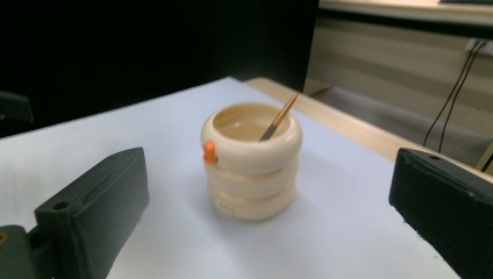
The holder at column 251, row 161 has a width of 0.093 m.
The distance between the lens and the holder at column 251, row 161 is 0.219 m.
